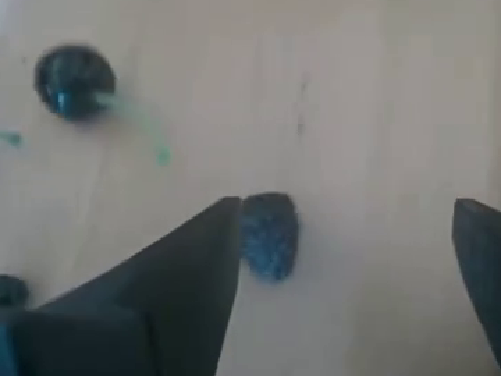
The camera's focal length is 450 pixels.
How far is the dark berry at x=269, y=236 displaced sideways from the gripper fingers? left by 2.0 centimeters
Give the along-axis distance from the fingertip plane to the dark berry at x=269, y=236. 2.4 centimeters
